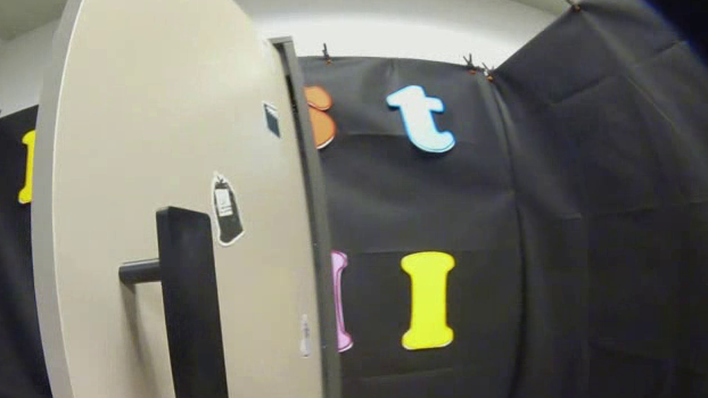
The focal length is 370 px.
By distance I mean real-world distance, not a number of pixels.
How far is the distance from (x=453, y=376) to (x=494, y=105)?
1.002 m

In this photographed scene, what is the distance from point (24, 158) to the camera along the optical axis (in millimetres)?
864

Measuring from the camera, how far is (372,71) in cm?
117.1

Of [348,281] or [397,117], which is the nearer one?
[348,281]

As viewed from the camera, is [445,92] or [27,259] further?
[445,92]

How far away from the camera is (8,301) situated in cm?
71.1

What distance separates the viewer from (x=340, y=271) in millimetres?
934

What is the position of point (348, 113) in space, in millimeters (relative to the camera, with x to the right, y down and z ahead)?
(-1, -291, 1079)

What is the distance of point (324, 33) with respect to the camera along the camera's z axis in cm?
127.7

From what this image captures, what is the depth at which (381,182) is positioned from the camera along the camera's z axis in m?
1.029

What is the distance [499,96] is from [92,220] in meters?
1.344

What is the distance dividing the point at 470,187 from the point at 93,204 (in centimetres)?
106.9

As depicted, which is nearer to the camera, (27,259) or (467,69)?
(27,259)

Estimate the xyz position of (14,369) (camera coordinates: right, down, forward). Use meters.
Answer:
(-1.033, 0.554, 0.642)

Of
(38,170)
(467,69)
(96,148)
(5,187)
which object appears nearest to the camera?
(38,170)

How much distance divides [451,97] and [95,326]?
1.259 meters

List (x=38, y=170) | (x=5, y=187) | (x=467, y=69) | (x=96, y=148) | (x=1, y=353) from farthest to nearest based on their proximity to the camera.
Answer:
(x=467, y=69) → (x=5, y=187) → (x=1, y=353) → (x=96, y=148) → (x=38, y=170)

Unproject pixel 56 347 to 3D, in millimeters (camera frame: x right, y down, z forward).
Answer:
(-99, 53, 83)

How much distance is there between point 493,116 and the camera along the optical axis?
1191 mm

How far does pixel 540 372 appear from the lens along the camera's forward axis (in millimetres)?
859

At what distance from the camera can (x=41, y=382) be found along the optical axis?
2.153ft

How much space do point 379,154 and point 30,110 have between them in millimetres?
1220

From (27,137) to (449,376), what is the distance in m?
1.633
